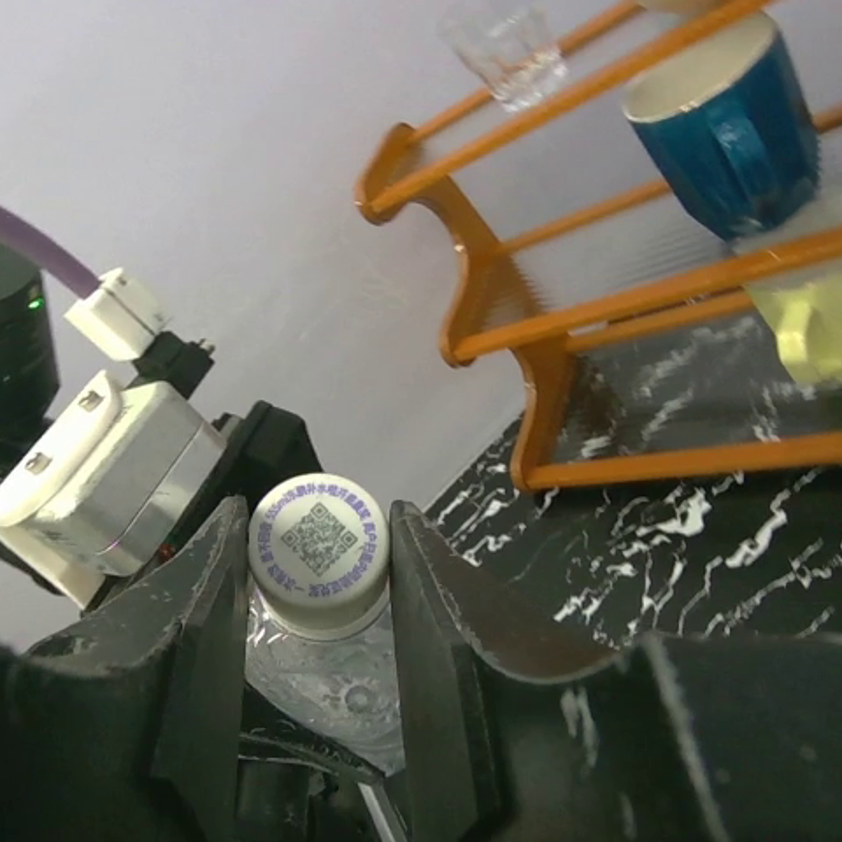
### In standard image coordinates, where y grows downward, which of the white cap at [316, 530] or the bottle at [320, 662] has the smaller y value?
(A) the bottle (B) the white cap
B

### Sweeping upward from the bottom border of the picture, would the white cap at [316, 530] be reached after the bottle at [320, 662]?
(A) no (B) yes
B

